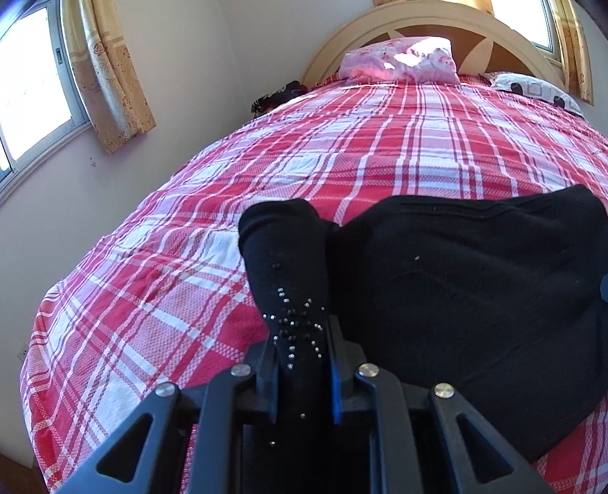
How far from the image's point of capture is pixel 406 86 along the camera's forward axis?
749mm

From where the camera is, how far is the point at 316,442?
2.80 inches

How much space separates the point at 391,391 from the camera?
6.4cm

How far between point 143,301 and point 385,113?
52.8 centimetres

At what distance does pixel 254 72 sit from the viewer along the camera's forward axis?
1.50 m

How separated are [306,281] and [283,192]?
16.4 cm

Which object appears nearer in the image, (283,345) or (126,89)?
(283,345)

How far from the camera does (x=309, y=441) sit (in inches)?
2.77

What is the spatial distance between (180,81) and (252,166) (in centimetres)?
135.9

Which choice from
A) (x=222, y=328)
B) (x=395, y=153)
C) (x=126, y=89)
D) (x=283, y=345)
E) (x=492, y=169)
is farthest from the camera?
(x=126, y=89)

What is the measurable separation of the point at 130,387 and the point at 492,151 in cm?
43.4

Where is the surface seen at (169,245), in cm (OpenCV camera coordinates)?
(-13.7, -0.3, 22.8)

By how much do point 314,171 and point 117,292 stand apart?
0.25 metres

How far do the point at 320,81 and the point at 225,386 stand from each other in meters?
1.75

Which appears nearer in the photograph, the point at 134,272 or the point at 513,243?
the point at 513,243

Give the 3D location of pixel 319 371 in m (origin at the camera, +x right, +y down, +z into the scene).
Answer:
(0.006, 0.047, 0.085)

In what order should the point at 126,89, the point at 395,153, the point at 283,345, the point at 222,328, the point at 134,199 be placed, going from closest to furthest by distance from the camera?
1. the point at 283,345
2. the point at 222,328
3. the point at 395,153
4. the point at 126,89
5. the point at 134,199

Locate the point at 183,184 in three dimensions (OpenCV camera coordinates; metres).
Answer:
(-0.197, -0.105, 0.369)

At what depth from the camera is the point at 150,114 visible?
0.97m

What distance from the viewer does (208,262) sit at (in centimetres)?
19.6

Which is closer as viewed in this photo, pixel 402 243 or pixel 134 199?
pixel 402 243

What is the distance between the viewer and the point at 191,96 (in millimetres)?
1218

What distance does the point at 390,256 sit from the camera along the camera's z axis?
12.4 cm
